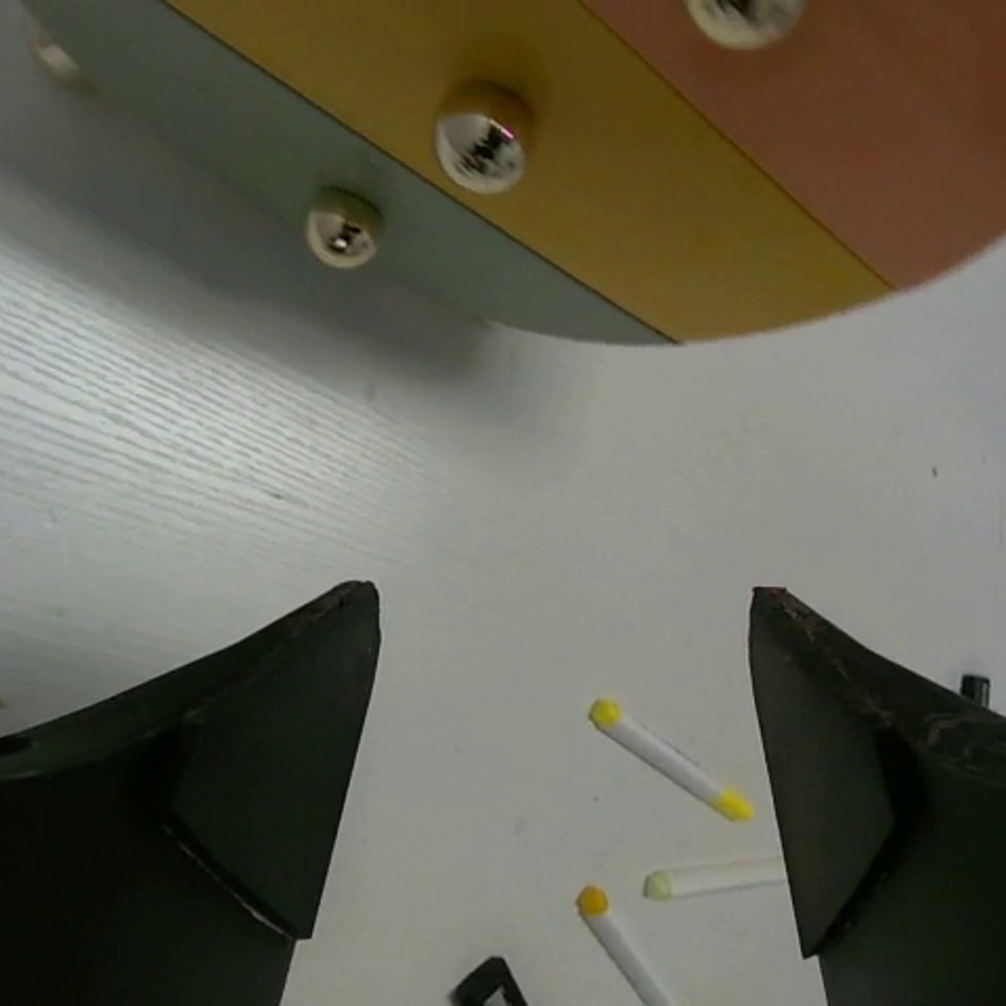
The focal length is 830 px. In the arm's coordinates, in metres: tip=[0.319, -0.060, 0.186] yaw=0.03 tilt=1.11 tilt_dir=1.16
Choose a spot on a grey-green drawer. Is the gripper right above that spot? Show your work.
Grey-green drawer: at (252, 147)
Where the gripper would land: (246, 581)
Error right in the picture ≈ -0.022 m
Error up in the picture ≈ 0.121 m
Picture right, in the arm's axes = (cos(yaw), sin(yaw)) = (cos(0.03), sin(0.03)) = (1.000, 0.030)
Picture up, in the arm's axes = (-sin(yaw), cos(yaw)) = (-0.030, 1.000)
Move = error right × picture right + error up × picture up = -0.022 × (1.000, 0.030) + 0.121 × (-0.030, 1.000) = (-0.026, 0.120) m
Target = tip + move = (0.319, -0.060) + (-0.026, 0.120) = (0.293, 0.060) m
Distance to move = √((-0.026)² + 0.120²) = 0.123 m
Lined up (within 0.02 m)? 0.123 ≥ 0.02, so no
